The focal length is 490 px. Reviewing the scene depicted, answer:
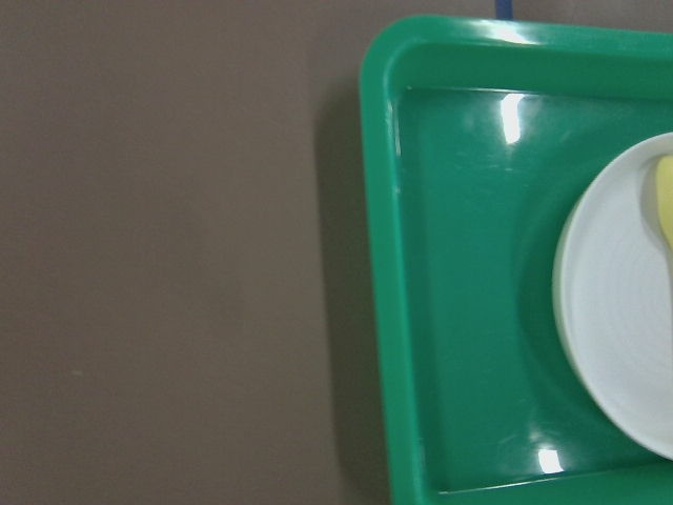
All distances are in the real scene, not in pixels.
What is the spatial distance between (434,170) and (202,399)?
17.5 centimetres

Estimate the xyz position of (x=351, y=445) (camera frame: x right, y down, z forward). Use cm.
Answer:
(0.8, 10.2, 26.0)

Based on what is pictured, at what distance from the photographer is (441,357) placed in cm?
26.9

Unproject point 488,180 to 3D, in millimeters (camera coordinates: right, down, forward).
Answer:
(86, -42, 278)

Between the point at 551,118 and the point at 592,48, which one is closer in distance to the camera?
the point at 592,48

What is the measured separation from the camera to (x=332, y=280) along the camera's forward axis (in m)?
0.264

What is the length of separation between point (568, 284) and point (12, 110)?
0.309 m

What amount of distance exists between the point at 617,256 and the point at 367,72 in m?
0.178

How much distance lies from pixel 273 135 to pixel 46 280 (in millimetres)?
137

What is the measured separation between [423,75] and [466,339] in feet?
0.482

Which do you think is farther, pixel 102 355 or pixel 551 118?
pixel 551 118

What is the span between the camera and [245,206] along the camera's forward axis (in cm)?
26.0

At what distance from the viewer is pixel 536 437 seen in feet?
0.900

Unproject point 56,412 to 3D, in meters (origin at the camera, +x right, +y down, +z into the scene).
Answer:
(-0.138, 0.078, 0.240)

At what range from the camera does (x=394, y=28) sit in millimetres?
244

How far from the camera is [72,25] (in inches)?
9.92

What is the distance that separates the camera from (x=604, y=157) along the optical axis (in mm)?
290

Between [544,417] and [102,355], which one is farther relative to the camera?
[544,417]

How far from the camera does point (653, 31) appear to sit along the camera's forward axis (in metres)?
0.302

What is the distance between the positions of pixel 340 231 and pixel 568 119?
15.2cm

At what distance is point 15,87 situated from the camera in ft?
0.807
